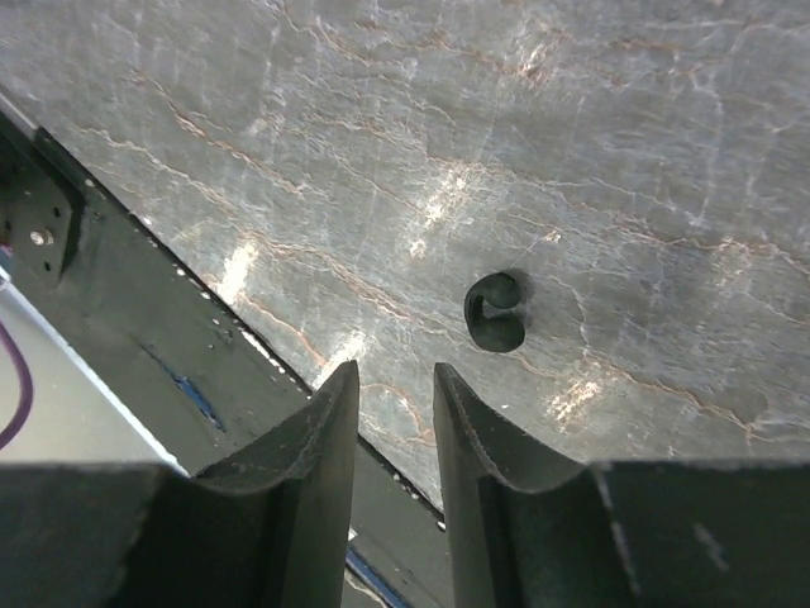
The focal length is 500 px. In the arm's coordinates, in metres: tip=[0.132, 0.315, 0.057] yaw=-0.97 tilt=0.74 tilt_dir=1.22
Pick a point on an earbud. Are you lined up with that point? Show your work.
Earbud: at (499, 335)
Spot straight below the gripper: (454, 329)
Error right in the picture ≈ 0.019 m
Error up in the picture ≈ 0.004 m
Picture right, in the arm's axes = (cos(yaw), sin(yaw)) = (cos(-0.97), sin(-0.97)) = (0.565, -0.825)
Picture up, in the arm's axes = (-sin(yaw), cos(yaw)) = (0.825, 0.565)
Move = error right · picture right + error up · picture up = 0.019 · (0.565, -0.825) + 0.004 · (0.825, 0.565) = (0.014, -0.013) m
Goal = tip + move = (0.132, 0.315) + (0.014, -0.013) = (0.146, 0.302) m
Distance to move = √(0.014² + (-0.013)²) = 0.019 m
Lined up (within 0.02 m)? 0.019 < 0.02, so yes
